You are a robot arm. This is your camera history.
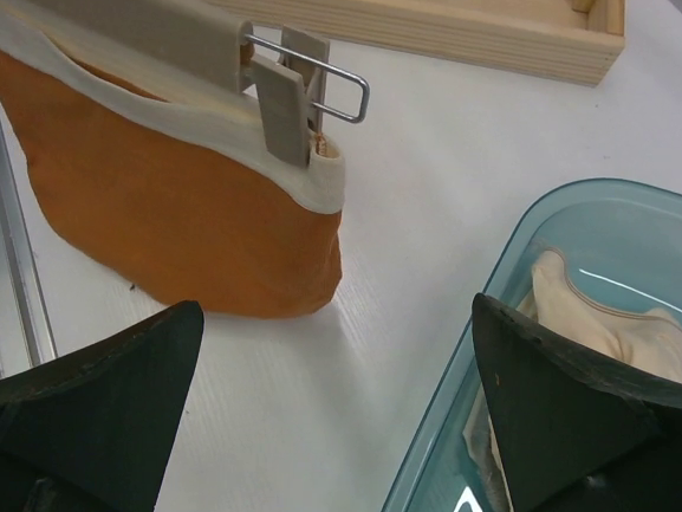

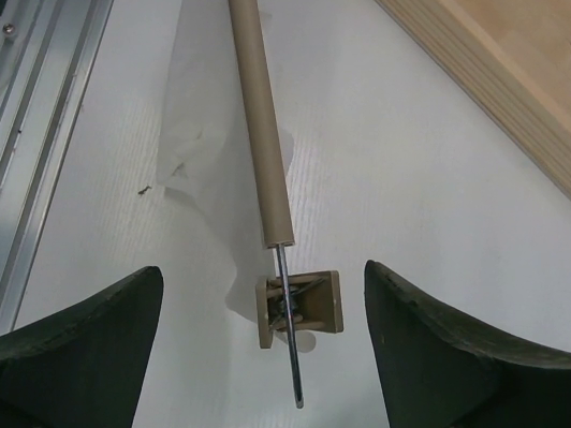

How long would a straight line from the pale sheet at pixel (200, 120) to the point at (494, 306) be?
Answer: about 12.1 in
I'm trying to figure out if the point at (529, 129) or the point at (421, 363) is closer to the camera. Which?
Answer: the point at (421, 363)
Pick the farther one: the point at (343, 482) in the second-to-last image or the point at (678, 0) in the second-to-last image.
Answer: the point at (678, 0) in the second-to-last image
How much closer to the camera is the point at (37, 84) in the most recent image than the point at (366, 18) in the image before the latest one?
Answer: 3.4 in
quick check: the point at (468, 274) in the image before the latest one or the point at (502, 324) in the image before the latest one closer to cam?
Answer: the point at (502, 324) in the image before the latest one
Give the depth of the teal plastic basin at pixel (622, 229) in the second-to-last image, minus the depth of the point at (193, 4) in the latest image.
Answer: -2.7 in
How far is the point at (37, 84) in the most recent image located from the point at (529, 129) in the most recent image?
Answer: about 17.6 in
